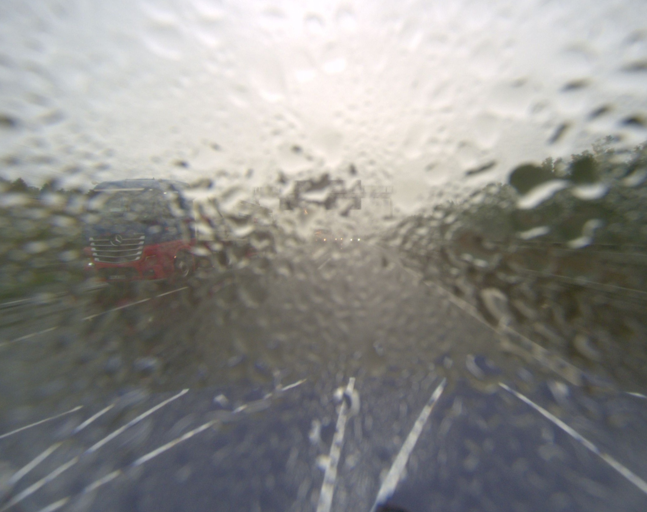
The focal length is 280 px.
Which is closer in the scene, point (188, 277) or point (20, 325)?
point (20, 325)

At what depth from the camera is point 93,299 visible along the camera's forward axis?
368 inches

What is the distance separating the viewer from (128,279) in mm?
9609

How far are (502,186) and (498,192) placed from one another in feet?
6.92

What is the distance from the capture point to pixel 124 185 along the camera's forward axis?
33.6 feet

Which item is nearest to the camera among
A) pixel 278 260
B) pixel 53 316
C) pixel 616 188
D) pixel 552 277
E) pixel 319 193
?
pixel 552 277

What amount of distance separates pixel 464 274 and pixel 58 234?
23.0 metres

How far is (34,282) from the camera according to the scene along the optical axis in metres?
12.7

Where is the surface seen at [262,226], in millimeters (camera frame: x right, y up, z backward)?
(-4022, 2031, -19444)

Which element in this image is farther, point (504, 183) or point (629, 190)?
point (504, 183)

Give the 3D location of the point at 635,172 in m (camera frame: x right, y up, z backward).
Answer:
(32.45, 8.60, -24.94)

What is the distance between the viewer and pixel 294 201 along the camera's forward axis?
44.8 meters

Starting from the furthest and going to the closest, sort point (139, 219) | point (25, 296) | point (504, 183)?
point (504, 183), point (25, 296), point (139, 219)

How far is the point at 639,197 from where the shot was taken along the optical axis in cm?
2536

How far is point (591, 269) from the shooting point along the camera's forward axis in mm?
4277

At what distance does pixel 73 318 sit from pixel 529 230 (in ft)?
177

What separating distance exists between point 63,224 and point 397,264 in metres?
21.7

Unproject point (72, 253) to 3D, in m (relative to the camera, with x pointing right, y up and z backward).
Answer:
(-14.12, 0.23, -17.58)

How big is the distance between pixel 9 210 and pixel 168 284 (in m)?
18.0

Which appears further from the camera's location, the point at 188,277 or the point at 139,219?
the point at 188,277

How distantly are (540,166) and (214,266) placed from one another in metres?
51.1

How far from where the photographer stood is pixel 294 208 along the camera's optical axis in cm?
4495

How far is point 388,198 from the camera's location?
4243 cm
